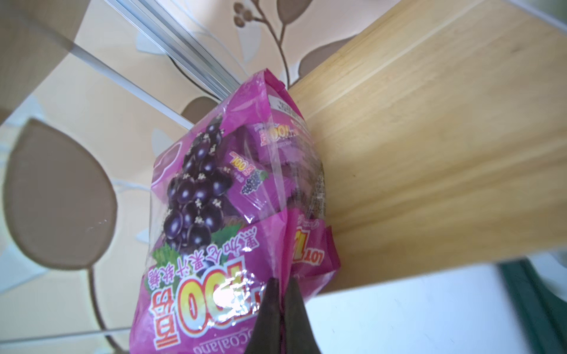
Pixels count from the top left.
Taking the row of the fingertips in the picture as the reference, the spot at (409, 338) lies below it.
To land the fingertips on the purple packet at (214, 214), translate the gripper 3.5 cm left, 2.4 cm up and 2.4 cm forward.
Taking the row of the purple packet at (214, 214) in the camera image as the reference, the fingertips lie below it.
